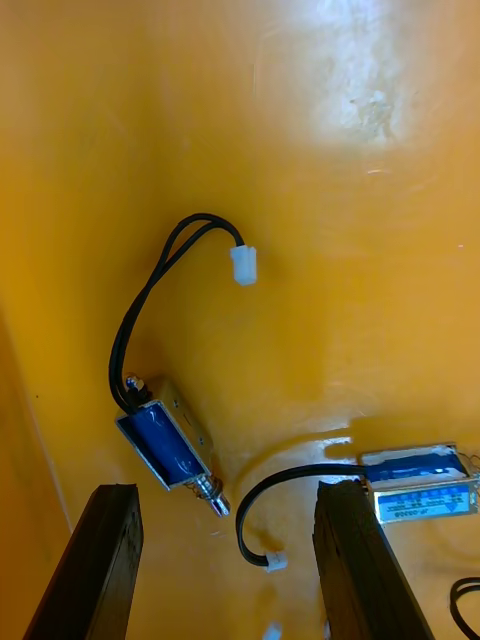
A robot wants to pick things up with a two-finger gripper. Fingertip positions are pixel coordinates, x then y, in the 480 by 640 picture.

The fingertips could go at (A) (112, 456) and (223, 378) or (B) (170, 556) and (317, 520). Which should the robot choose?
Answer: A

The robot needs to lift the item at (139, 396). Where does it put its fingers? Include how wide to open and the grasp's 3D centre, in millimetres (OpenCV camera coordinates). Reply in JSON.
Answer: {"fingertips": [[99, 426], [234, 402]], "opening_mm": 43, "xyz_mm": [-19, 31, 117]}

